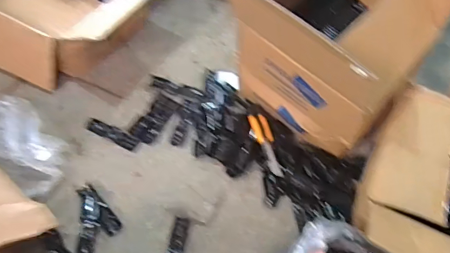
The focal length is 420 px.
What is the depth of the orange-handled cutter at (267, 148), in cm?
90.3
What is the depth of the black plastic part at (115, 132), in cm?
93.0
